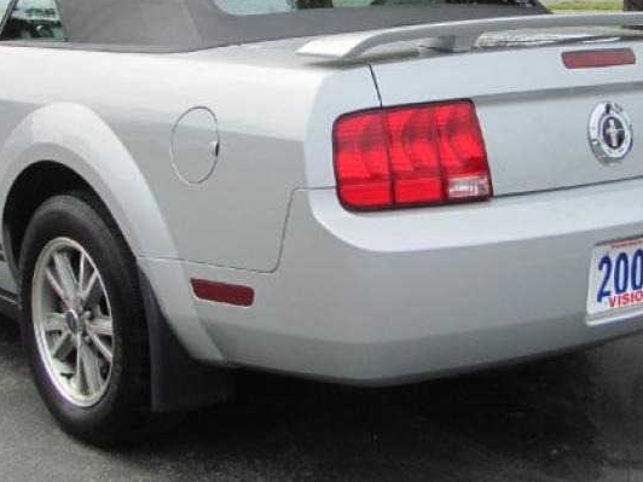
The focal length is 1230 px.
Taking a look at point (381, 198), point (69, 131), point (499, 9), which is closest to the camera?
point (381, 198)

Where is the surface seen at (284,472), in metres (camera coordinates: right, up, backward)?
(-0.11, -0.66, -3.59)

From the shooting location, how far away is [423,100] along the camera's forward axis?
10.1ft

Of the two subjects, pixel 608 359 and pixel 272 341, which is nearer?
pixel 272 341

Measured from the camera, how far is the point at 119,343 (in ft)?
11.4

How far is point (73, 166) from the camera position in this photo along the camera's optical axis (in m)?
3.58

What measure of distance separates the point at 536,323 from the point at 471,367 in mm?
197

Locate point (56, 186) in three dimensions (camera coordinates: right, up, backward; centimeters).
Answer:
(-83, 17, -383)

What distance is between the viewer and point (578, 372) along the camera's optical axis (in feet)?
14.4

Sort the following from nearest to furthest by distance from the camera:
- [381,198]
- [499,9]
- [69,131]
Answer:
1. [381,198]
2. [69,131]
3. [499,9]

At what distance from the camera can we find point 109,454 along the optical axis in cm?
367

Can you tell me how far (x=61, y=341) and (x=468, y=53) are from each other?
5.09 feet

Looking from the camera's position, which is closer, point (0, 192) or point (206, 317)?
point (206, 317)

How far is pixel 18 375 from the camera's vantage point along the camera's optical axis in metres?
4.31

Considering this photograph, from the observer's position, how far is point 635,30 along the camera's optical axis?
13.9 feet

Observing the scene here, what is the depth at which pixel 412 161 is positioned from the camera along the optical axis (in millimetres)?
3042

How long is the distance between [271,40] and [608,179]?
1.06 meters

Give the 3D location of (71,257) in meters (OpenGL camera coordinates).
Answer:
(-0.76, -0.05, -3.73)

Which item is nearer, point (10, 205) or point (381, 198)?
point (381, 198)

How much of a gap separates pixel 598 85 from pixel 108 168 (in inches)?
53.9

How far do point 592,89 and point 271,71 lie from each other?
881mm

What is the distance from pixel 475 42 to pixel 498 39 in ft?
0.49

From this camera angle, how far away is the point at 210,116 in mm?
3202
